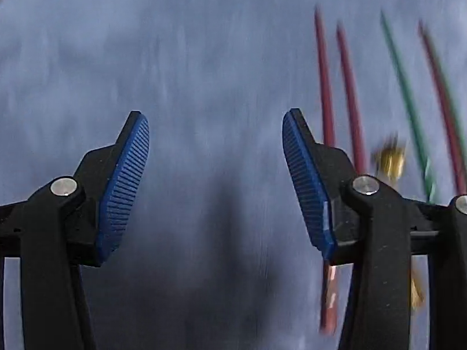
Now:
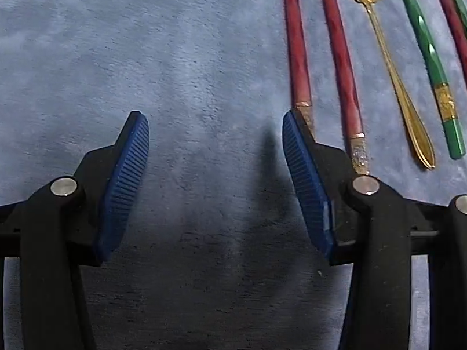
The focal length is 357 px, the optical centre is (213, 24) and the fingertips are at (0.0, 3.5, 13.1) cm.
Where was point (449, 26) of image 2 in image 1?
[455, 188]
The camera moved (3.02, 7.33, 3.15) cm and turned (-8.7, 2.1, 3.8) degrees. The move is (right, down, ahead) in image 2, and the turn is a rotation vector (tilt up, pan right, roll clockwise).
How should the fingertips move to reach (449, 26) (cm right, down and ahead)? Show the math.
Match in image 1: (455, 188)
Lens distortion: too large to triangulate
Estimated depth: about 18.3 cm
Right of the camera: about 14.4 cm
Down from the camera: about 0.2 cm
From the fingertips = (right, down, depth) - fingertips = (14.4, 0.2, 18.3) - (0.0, 3.5, 13.1) = (14.4, -3.3, 5.2) cm
If I closed now, would that point be between the fingertips? no
